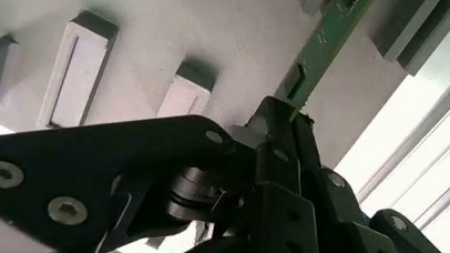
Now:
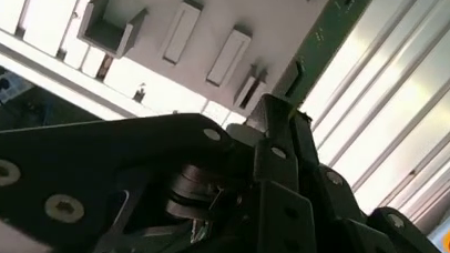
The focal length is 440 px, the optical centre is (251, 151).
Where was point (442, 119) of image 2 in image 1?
out of view
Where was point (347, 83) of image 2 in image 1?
[391, 163]
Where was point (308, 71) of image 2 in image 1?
moved
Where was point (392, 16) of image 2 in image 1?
out of view
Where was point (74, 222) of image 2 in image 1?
on the gripper
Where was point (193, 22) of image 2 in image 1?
[97, 61]
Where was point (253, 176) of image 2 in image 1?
on the gripper
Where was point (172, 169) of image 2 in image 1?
on the gripper
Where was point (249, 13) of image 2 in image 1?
[208, 42]
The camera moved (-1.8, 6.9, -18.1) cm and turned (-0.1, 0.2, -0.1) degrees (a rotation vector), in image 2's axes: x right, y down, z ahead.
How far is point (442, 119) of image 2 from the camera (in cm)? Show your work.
In image 1: out of view, so can't triangulate
Depth ≈ 42.0 cm
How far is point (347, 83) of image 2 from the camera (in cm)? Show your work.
In image 1: (391, 163)
Lens distortion: small
With the camera's turn undone = (391, 163) rotated by (0.1, -0.2, 0.1) degrees = (389, 162)
Parallax in y = 162 - 83 = 79 px
Pixels from centre = 162 - 151 = 11 px
Depth = (focal length × move down - pixels from centre × move ahead) / parallax = (440 × 6.9 - 11 × (-18.1)) / 79 = (3036 - (-199.1)) / 79 = 3235.1 / 79 = 41.0 cm
